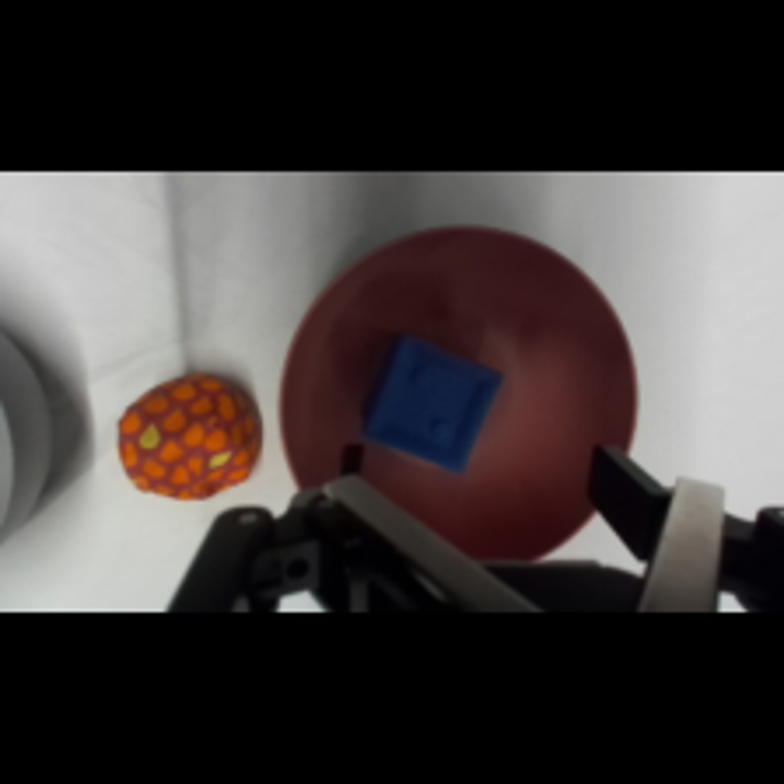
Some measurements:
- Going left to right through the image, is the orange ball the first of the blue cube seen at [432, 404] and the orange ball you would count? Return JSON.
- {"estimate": "yes"}
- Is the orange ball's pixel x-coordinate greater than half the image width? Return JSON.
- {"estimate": "no"}
